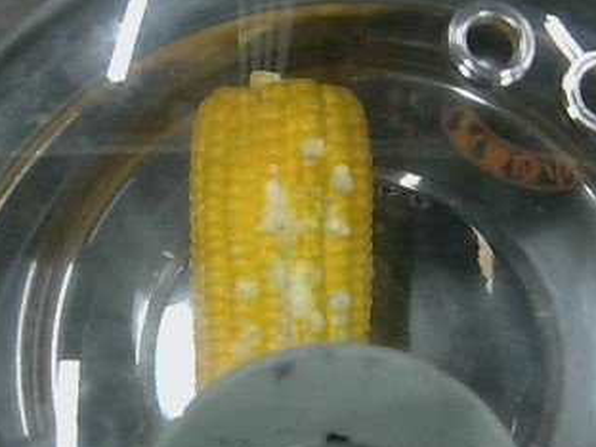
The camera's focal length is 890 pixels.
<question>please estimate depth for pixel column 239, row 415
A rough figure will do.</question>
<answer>~0.15 meters.</answer>
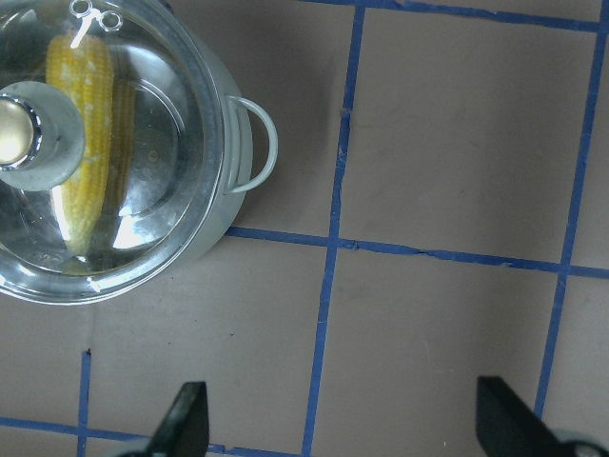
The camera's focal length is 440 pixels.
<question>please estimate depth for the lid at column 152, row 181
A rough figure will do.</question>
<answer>~0.41 meters.</answer>
